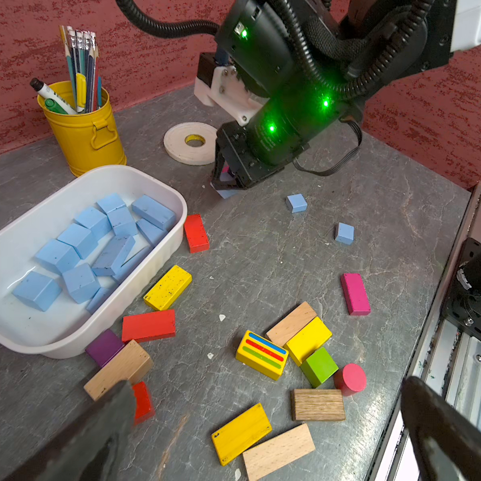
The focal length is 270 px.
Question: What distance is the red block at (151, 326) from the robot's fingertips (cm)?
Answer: roughly 28.1 centimetres

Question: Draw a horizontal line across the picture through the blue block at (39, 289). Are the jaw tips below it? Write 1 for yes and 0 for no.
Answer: 1

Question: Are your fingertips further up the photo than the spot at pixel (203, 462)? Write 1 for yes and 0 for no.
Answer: 1

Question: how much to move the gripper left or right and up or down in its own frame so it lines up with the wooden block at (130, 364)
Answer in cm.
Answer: left: 14.8 centimetres; down: 15.9 centimetres

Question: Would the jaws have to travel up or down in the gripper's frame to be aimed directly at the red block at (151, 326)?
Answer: down

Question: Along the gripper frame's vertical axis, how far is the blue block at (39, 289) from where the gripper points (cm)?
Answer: down: 10.7 centimetres

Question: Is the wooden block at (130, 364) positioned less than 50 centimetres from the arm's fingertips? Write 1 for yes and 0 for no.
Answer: 1

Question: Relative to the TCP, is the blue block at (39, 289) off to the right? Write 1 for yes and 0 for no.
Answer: 0

